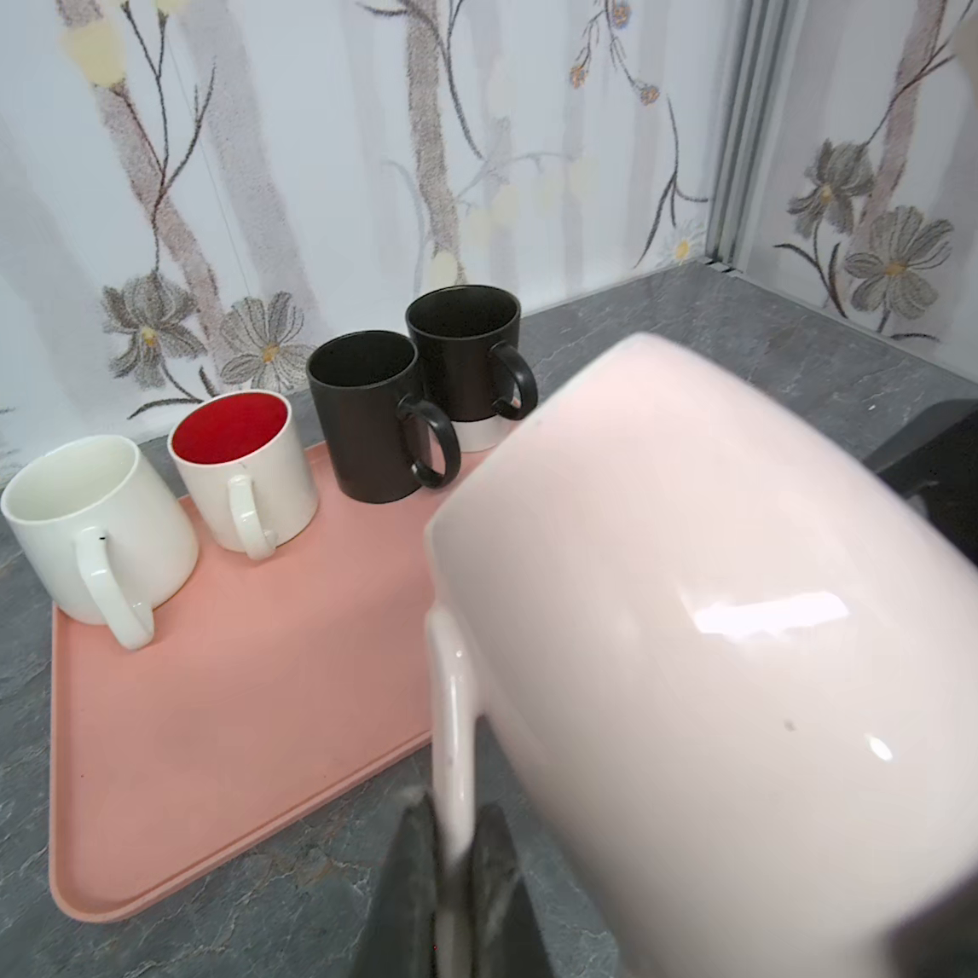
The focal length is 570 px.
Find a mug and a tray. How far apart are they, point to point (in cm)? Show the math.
Mug: pixel (97, 520), depth ≈ 33.1 cm
Tray: pixel (211, 733), depth ≈ 32.0 cm
Difference in the image plane ≈ 13.2 cm
Depth difference = 33.1 − 32.0 = 1.1 cm
Distance = √(difference in the image plane² + depth difference²) = √(13.2² + 1.1²) = 13.2 cm
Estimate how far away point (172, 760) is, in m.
0.31
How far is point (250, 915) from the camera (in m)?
0.26
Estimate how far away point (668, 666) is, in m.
0.07
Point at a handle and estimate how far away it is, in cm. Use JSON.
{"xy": [125, 616], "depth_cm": 32.8}
